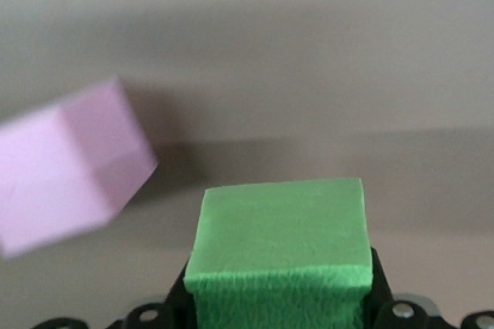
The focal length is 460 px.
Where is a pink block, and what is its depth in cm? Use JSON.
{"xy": [44, 178], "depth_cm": 20.3}
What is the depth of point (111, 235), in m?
0.287
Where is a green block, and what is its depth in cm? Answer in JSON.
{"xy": [278, 277], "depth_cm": 12.0}
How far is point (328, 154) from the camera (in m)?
0.264
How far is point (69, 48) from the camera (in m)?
0.255
